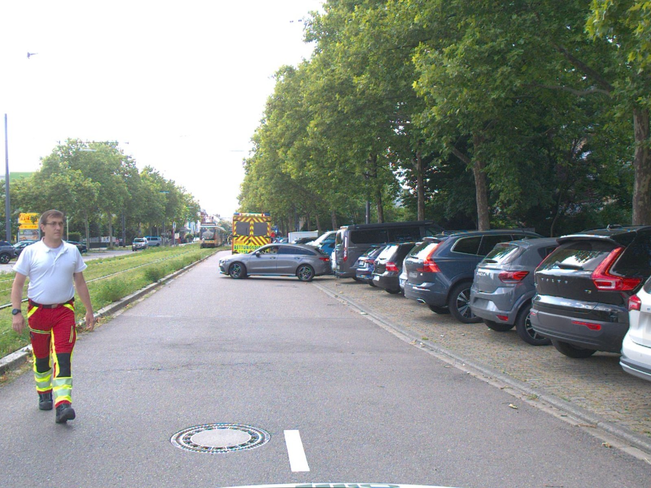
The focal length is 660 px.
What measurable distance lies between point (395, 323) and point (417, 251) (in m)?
1.37

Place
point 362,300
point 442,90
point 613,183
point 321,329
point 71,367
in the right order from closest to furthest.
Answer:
point 71,367
point 321,329
point 442,90
point 362,300
point 613,183

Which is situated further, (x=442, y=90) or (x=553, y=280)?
(x=442, y=90)

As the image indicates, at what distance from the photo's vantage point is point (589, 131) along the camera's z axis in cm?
2778

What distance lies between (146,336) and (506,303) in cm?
557

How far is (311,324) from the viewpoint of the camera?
12362 millimetres

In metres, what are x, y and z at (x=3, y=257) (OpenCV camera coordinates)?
(-22.54, 0.87, 45.58)

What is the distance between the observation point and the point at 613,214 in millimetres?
33498

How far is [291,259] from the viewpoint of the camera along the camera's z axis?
1030 inches

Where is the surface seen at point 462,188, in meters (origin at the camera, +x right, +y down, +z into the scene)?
(7.33, -2.83, 35.28)

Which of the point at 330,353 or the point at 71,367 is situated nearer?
the point at 71,367

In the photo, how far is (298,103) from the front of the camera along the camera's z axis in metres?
28.7

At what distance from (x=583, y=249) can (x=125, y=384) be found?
5402 millimetres

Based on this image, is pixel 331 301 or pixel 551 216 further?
pixel 551 216

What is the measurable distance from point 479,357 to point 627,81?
818 centimetres

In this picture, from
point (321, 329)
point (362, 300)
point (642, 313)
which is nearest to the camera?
point (642, 313)

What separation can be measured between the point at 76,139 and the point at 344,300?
6824cm

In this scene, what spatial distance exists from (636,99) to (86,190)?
6027cm

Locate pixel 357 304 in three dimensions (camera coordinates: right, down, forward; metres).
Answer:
(0.78, 1.42, 16.26)

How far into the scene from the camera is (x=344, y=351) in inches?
377

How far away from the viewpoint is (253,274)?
1031 inches

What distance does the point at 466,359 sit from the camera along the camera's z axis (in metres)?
8.75

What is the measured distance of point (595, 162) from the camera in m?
32.3
